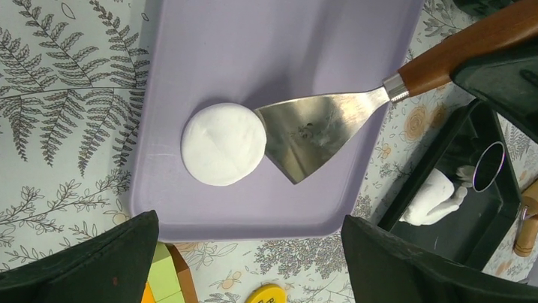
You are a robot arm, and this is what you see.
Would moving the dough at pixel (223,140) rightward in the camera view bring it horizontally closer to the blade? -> Yes.
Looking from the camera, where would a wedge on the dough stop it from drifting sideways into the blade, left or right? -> Right.
